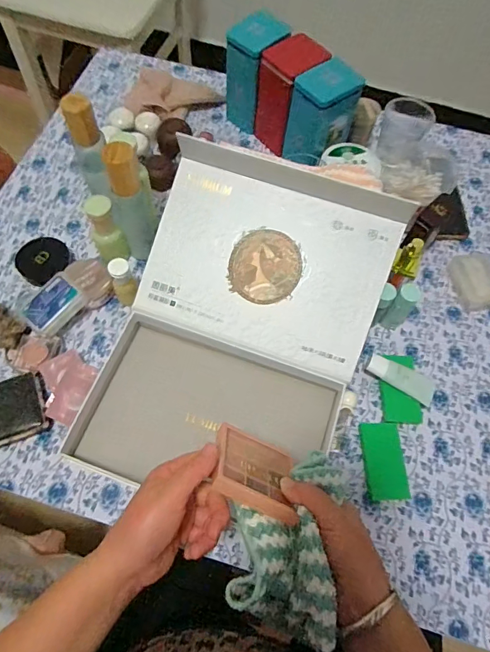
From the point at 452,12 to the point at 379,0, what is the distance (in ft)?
0.927

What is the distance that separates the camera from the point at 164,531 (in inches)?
11.22

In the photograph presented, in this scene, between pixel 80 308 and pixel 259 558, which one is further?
pixel 80 308

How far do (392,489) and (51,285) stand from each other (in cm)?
48.9

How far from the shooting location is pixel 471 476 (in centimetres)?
50.3

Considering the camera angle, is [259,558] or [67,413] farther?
[67,413]

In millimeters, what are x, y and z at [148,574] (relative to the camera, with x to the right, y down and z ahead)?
(-70, 181, 290)

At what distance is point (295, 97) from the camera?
61.4 centimetres

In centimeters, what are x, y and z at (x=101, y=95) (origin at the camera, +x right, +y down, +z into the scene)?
(-25.8, -41.1, 76.3)

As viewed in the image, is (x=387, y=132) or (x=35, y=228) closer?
(x=35, y=228)

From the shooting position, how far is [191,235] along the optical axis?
20.50 inches

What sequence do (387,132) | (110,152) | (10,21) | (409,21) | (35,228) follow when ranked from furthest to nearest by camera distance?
1. (409,21)
2. (10,21)
3. (387,132)
4. (35,228)
5. (110,152)

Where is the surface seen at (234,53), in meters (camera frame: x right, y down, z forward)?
(-0.017, -0.409, 0.651)

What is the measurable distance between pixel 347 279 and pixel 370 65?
1.801 m

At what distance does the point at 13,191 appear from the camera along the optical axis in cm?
65.7

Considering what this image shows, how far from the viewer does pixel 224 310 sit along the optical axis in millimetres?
512

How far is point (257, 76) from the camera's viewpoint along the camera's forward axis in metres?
0.652

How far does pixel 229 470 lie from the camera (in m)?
0.331

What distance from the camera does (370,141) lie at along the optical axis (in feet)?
2.315

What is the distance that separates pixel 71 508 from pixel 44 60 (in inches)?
55.30

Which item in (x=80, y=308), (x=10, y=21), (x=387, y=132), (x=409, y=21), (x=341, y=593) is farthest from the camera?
(x=409, y=21)

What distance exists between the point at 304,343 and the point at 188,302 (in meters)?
0.153

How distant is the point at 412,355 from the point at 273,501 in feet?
1.095
